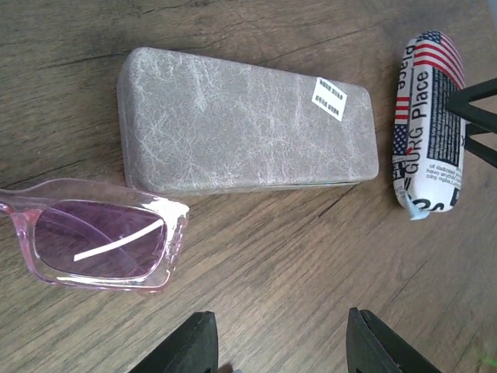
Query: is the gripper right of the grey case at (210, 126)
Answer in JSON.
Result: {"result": true}
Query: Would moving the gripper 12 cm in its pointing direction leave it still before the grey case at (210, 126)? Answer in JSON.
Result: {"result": false}
